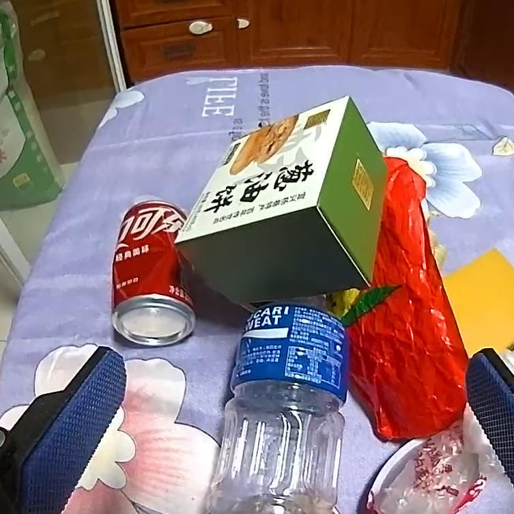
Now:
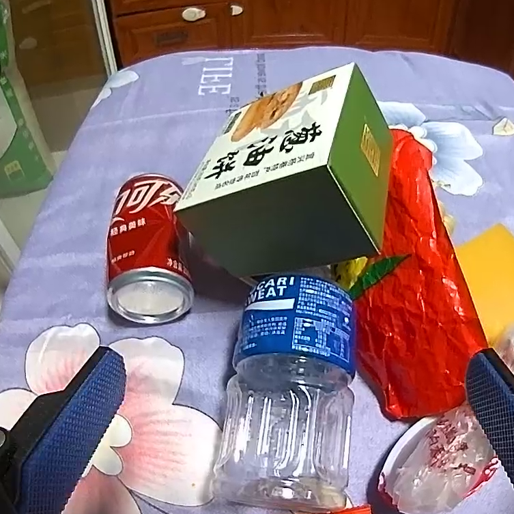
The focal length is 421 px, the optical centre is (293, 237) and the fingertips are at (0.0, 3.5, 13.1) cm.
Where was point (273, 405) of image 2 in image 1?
[267, 428]
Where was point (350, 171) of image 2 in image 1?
[340, 210]
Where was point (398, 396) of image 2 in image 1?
[389, 418]
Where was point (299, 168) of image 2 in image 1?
[290, 208]
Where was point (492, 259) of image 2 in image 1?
[486, 284]
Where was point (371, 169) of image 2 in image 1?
[363, 204]
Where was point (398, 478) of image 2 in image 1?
[385, 497]
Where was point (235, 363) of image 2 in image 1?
[233, 387]
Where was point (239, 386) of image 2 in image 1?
[235, 409]
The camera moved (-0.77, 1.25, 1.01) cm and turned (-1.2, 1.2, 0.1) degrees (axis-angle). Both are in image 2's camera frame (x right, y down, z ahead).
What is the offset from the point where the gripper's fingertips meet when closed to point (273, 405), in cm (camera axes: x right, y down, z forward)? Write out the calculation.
In image 1: (267, 428)
Lens distortion: too large to triangulate
Estimated depth: about 17.8 cm
Right of the camera: about -0.9 cm
Down from the camera: about 7.5 cm
Offset = (right, down, depth) - fingertips = (-0.9, 7.5, 17.8) - (0.0, 3.5, 13.1) = (-0.9, 4.0, 4.7) cm
Between the fingers? no
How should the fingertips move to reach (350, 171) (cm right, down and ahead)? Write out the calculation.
In image 1: (340, 210)
Lens distortion: small
With the camera's turn undone = (340, 210) rotated by (1.2, -1.2, -0.1) degrees = (331, 201)
Disparity in y = 201 - 171 = 30 px
Pixels from centre = 201 - 237 = -36 px
Depth = (focal length * move down - pixels from centre * move ahead) / disparity = (421 * 1.25 - (-36) * 1.01) / 30 = (526.25 - (-36.36)) / 30 = 562.61 / 30 = 18.8 cm
Right of the camera = (x - centre x) * depth / focal length = (350 - 293) * 18.8 / 421 = 2.5 cm
Down from the camera = (y - centre y) * depth / focal length = (171 - 237) * 18.8 / 421 = -2.9 cm
Offset = (right, down, depth) - fingertips = (2.5, -2.9, 18.8) - (0.0, 3.5, 13.1) = (2.5, -6.4, 5.7) cm
Between the fingers? no
